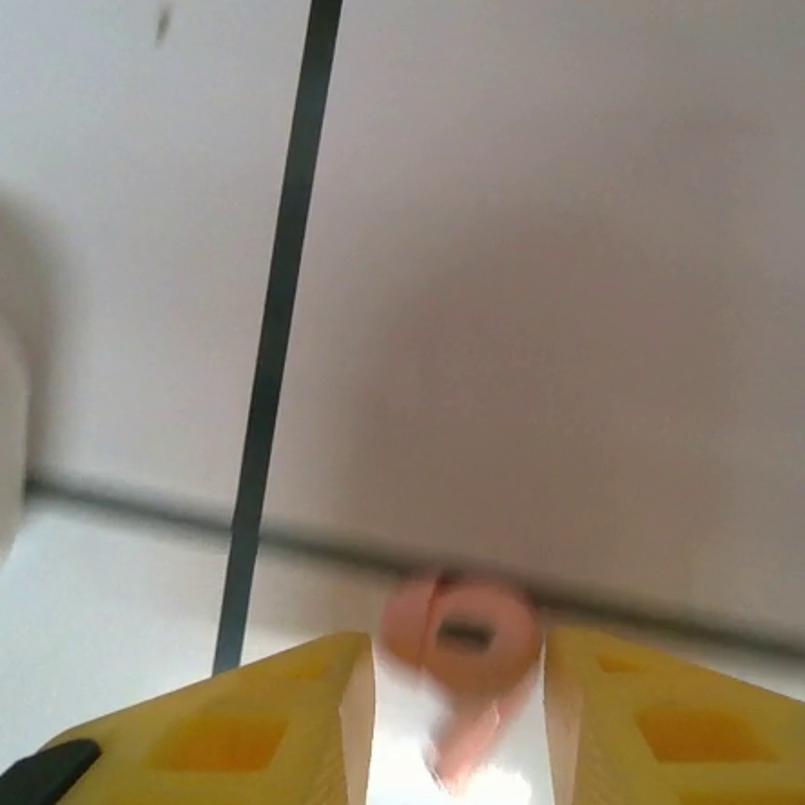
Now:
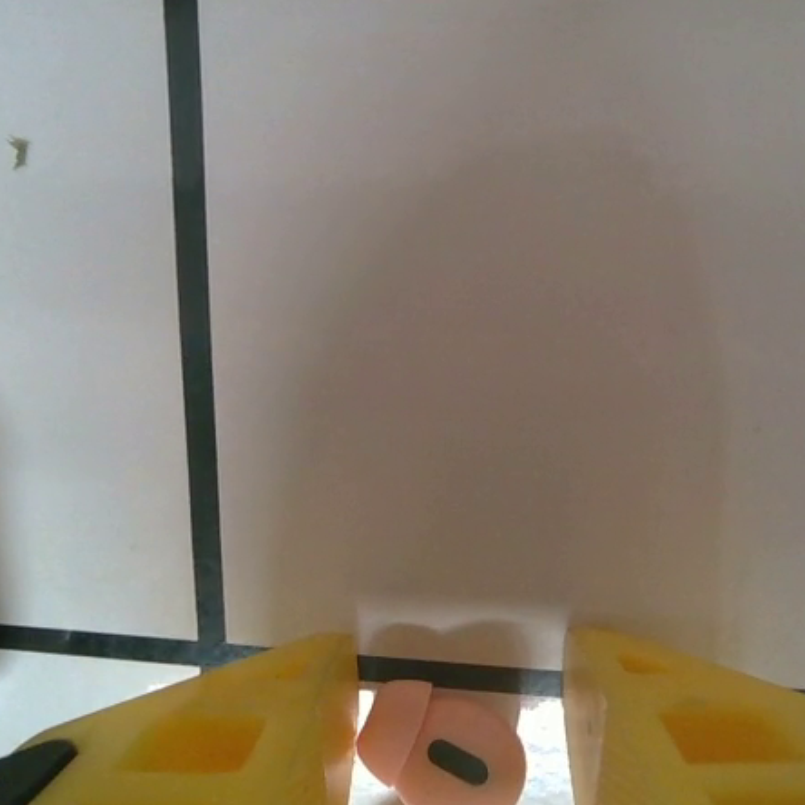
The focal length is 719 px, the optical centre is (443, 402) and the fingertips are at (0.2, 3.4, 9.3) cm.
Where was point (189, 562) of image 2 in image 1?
[239, 455]
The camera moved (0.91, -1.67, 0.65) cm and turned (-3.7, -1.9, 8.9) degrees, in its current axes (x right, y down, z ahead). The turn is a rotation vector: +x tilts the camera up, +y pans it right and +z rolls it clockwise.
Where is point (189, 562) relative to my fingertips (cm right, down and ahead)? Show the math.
In image 1: (239, 455)
Lens distortion: small
Without the rotation = (239, 455) rotated by (3.7, 1.9, -8.9) degrees = (272, 437)
Disparity in y = 437 - 562 = -125 px
Pixels from centre = 437 - 402 = 35 px
Depth = (focal length · move down - pixels from centre · move ahead) / disparity = (719 · (-1.67) - 35 · 0.65) / (-125) = (-1200.73 - 22.75) / (-125) = -1223.48 / (-125) = 9.8 cm
Right of the camera = (x - centre x) · depth / focal length = (189 - 443) · 9.8 / 719 = -3.5 cm
Down from the camera = (y - centre y) · depth / focal length = (562 - 402) · 9.8 / 719 = 2.2 cm
Offset = (right, down, depth) - fingertips = (-3.5, 2.2, 9.8) - (0.2, 3.4, 9.3) = (-3.7, -1.2, 0.5) cm
Would the fingertips close on that exact spot? maybe
